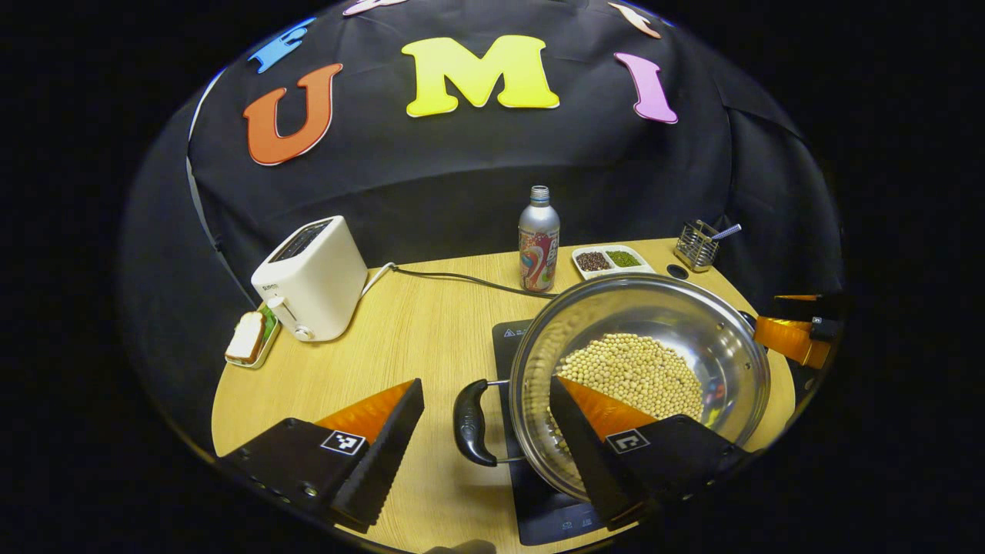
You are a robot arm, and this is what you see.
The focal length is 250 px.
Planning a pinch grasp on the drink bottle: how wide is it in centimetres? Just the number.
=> 5.6
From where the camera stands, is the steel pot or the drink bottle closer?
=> steel pot
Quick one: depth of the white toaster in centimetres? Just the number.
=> 27.9
